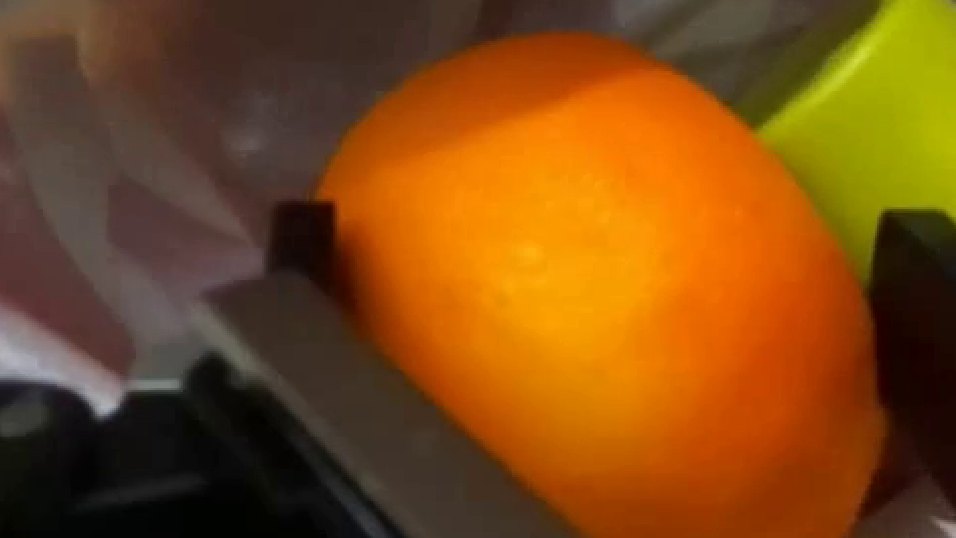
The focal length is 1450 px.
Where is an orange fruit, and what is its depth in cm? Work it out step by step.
Position in the image: (600, 284)
Edges: (403, 86), (856, 515)
Span in pixels = √((856 - 403)² + (515 - 86)²) = 624 px
True span ≈ 6.7 cm
Distance = focal length · true span / span in pixels = 1450 · 6.7 / 624 = 15.6 cm
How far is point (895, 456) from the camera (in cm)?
17.7
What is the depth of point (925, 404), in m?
0.153
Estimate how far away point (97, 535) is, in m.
0.108
